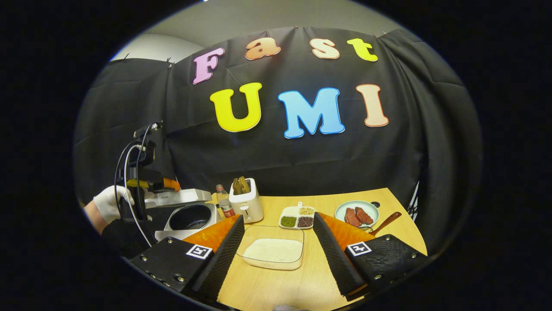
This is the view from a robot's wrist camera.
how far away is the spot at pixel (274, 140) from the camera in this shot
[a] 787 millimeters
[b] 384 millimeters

a

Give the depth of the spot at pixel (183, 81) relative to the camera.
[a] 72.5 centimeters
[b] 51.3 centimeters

a

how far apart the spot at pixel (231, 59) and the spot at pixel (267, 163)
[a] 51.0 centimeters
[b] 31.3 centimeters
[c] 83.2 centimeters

c

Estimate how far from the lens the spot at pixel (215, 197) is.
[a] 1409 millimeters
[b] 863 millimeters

b

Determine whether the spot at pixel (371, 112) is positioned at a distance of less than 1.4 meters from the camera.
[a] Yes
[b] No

a

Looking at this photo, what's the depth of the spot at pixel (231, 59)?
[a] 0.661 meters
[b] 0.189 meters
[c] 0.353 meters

a

